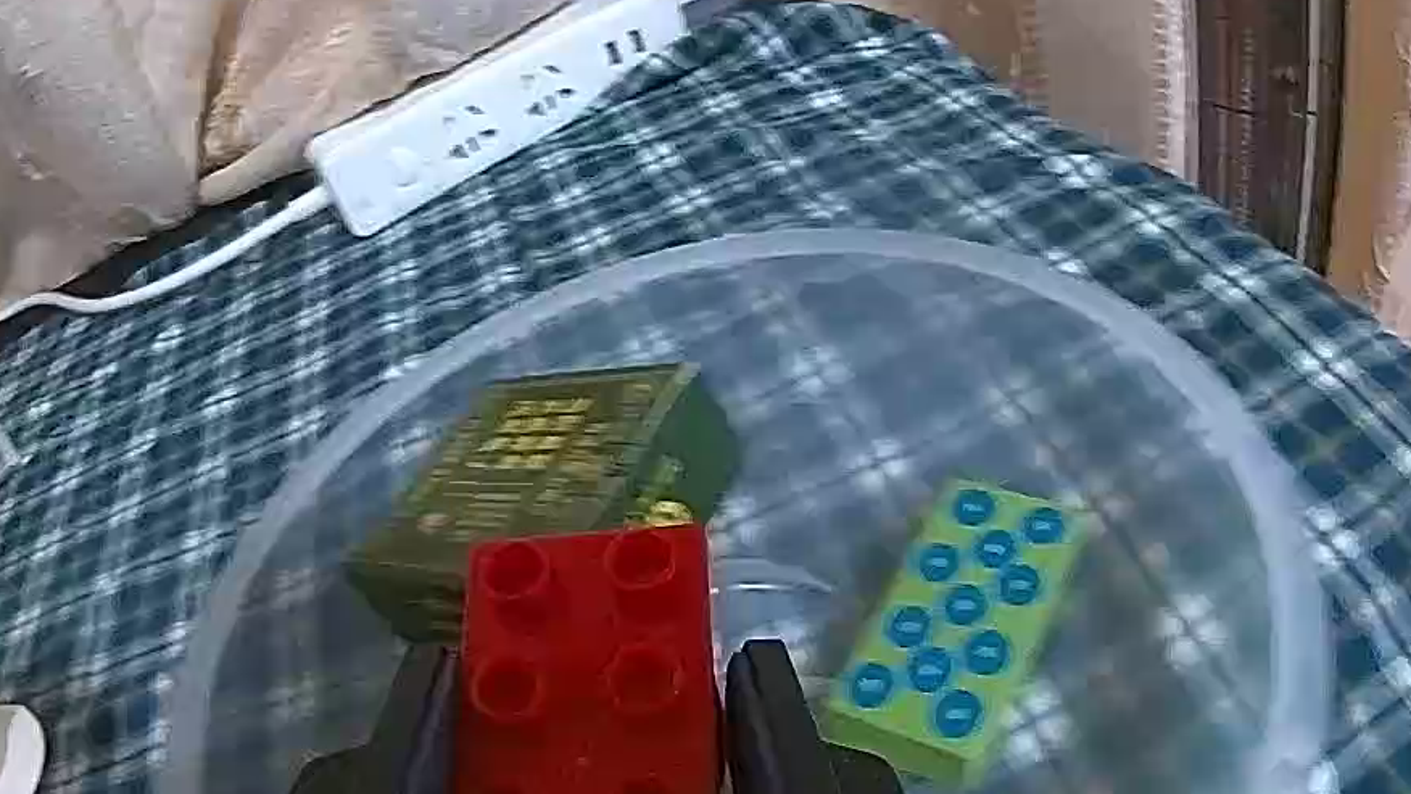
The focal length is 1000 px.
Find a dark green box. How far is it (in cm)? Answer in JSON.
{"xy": [550, 490], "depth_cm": 19.6}
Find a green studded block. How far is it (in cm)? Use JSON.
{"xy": [959, 625], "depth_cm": 16.9}
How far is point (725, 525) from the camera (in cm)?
22.7
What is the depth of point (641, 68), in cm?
43.6
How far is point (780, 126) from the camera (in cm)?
36.8
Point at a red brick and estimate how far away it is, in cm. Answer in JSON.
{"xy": [588, 778], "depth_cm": 10.7}
